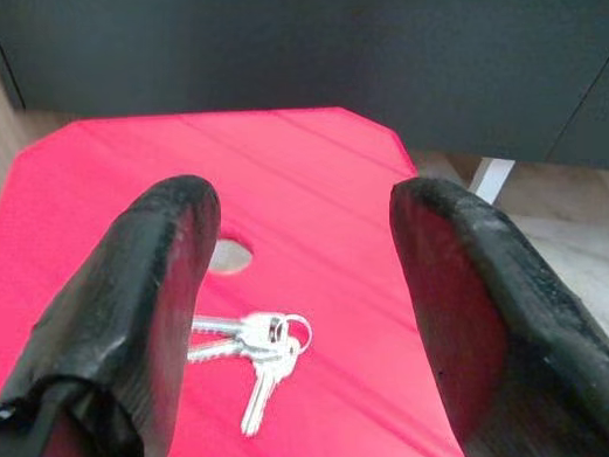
Prompt: Camera distance of the red stool at (80,192)?
Response: Close to 10.5 inches.

Prompt: does the keys at (257,345) sit further than 4 inches away from the lens
Yes or no?
Response: Yes.

Prompt: How far into the scene is the point at (364,367), counting from the camera?
Response: Estimated at 7.9 inches.

Prompt: I need to know if the point at (518,275) is closer than 5 inches to the camera. Yes or no?
Response: Yes.

